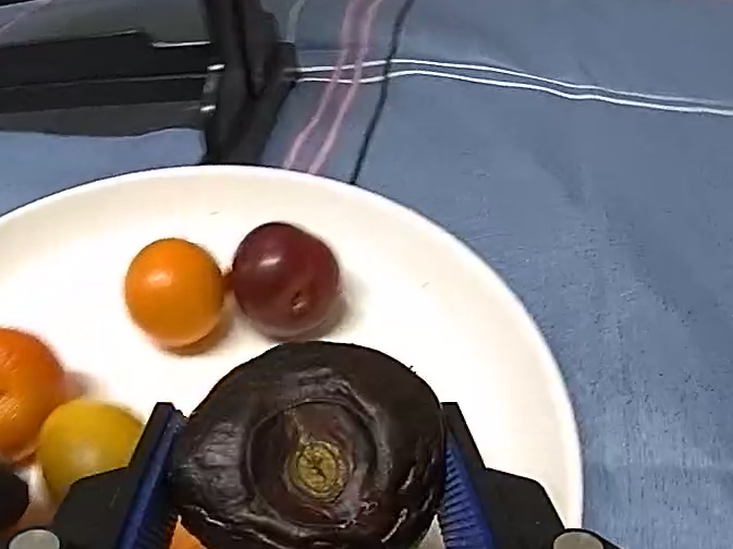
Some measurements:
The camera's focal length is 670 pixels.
Question: To make 'the orange fruit at (174,288) is ___ the camera than the dark wrinkled fruit at (307,470)' false, which would you put in the blank, farther from or closer to?
Answer: closer to

Question: Is the claim 'the dark wrinkled fruit at (307,470) is nearer the camera than the orange fruit at (174,288)' false?
Answer: no

Question: On a slide of this picture viewed from its printed side, which way from the orange fruit at (174,288) is the dark wrinkled fruit at (307,470), left or right?
Answer: right

Question: If a finger tracing straight across the picture must touch the orange fruit at (174,288) before the dark wrinkled fruit at (307,470), does it start from the left or right?
Answer: left

Question: If the picture loses rows of pixels from its bottom, does the dark wrinkled fruit at (307,470) outlast the orange fruit at (174,288)?
Answer: no

